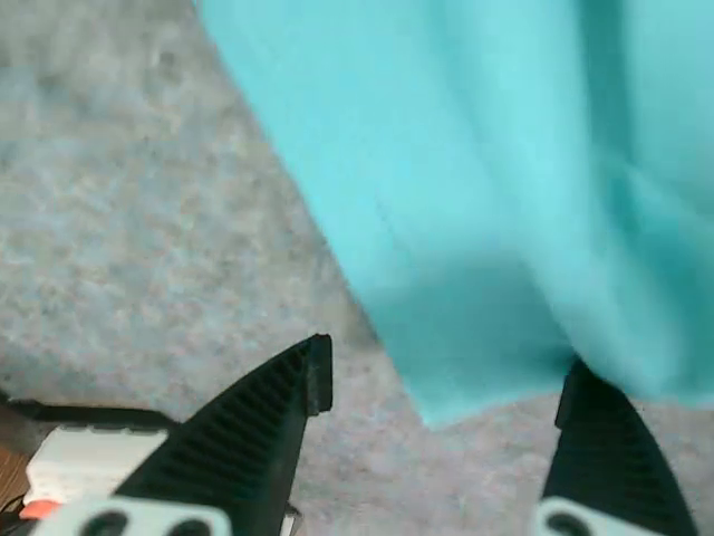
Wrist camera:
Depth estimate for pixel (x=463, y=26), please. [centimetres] about 8.0 centimetres
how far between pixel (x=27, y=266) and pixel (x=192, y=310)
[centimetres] about 4.6 centimetres
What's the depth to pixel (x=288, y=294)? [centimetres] about 12.5 centimetres
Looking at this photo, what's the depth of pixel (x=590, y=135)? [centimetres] about 8.7 centimetres
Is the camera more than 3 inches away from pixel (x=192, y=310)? yes
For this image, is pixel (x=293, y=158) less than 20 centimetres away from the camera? yes
